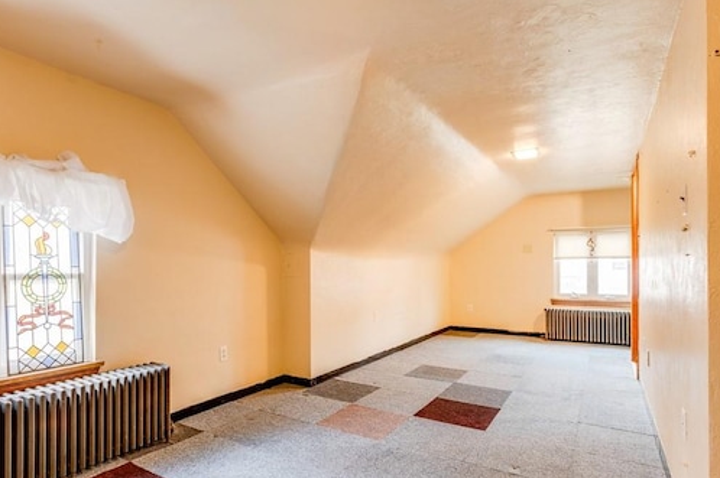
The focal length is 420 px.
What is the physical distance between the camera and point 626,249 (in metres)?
6.47

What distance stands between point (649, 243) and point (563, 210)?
3.82m

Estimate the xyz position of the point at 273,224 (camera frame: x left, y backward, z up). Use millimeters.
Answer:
(848, -4013, 134)

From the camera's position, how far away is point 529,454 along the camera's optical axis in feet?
8.85

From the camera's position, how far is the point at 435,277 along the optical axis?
7147 mm

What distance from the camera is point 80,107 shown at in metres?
2.65

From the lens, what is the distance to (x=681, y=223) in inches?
77.0

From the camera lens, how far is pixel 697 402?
5.37 ft

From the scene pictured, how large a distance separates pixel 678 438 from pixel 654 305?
1140 millimetres

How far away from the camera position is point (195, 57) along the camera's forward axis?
2403mm

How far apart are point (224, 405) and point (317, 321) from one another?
1.18 metres

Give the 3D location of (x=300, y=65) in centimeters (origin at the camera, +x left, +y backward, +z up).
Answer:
(37, -253, 103)

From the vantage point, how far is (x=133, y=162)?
9.64 ft

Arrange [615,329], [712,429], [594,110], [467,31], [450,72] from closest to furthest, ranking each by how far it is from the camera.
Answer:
[712,429] → [467,31] → [450,72] → [594,110] → [615,329]

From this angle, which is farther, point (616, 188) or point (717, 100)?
point (616, 188)

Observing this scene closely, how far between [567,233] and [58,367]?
6861mm

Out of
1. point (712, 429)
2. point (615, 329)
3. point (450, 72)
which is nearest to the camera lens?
point (712, 429)

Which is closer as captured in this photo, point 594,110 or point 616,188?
point 594,110

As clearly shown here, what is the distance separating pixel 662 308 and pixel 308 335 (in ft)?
9.27

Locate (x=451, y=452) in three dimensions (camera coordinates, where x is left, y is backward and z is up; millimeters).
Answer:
(-595, -2696, -1409)

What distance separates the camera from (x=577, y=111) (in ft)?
11.1

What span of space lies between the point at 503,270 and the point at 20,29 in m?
6.84

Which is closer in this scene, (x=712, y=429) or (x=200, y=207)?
(x=712, y=429)
